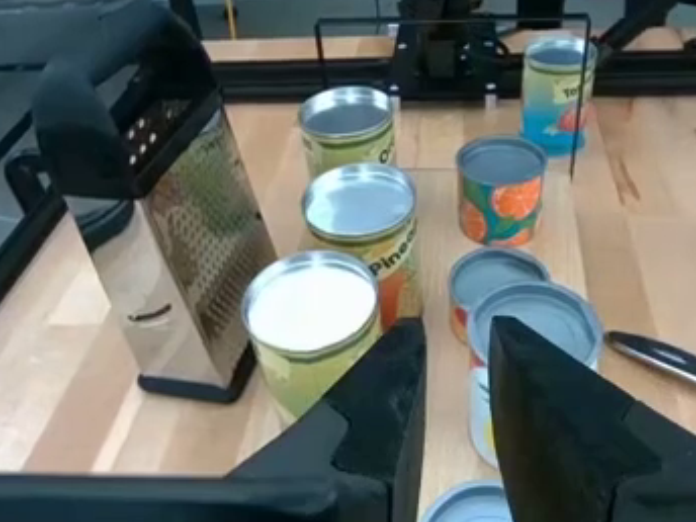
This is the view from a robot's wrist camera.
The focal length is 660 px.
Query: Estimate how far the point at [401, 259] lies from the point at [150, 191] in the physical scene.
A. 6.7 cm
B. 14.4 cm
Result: B. 14.4 cm
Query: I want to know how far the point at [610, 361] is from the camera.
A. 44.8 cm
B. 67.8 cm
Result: A. 44.8 cm
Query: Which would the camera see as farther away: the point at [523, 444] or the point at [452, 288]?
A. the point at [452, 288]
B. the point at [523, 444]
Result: A. the point at [452, 288]
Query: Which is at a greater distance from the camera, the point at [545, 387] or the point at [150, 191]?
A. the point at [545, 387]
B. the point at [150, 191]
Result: B. the point at [150, 191]
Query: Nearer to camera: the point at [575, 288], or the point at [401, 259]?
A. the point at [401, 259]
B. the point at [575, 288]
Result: A. the point at [401, 259]
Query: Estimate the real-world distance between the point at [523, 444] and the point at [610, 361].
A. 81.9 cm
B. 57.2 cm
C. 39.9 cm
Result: C. 39.9 cm
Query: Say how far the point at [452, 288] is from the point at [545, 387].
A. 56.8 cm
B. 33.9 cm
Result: B. 33.9 cm
